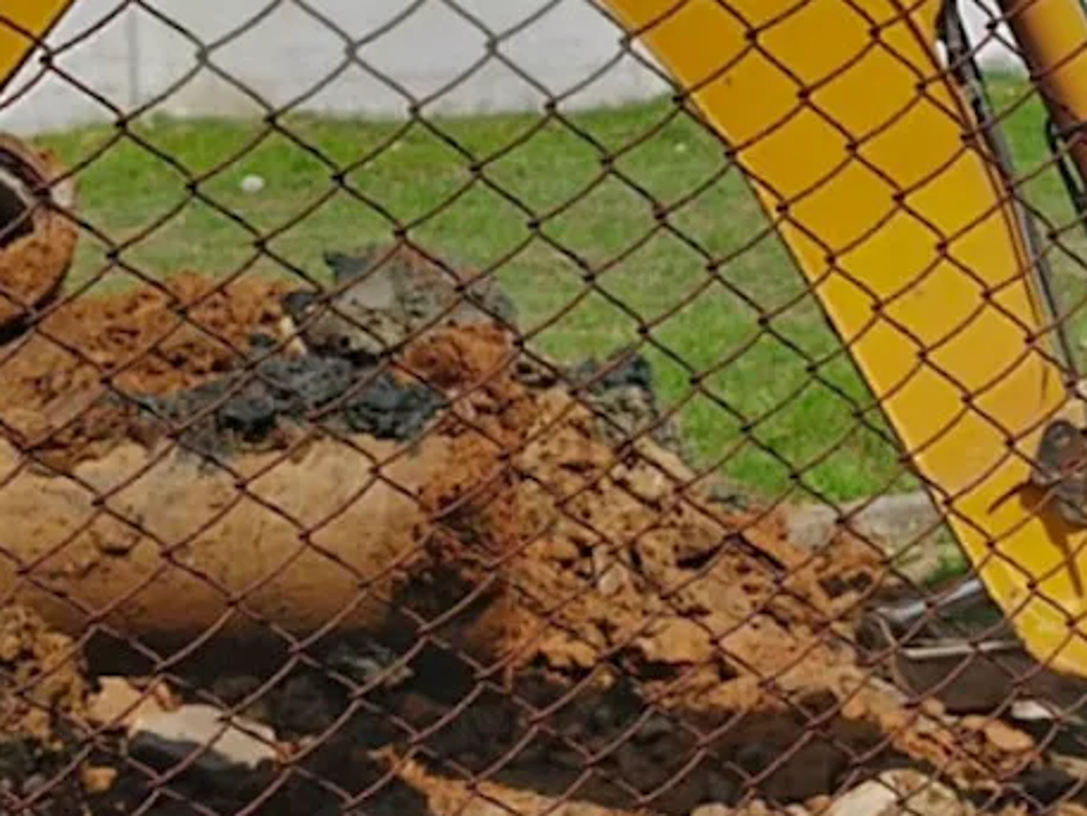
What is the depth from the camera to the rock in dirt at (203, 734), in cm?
376.6
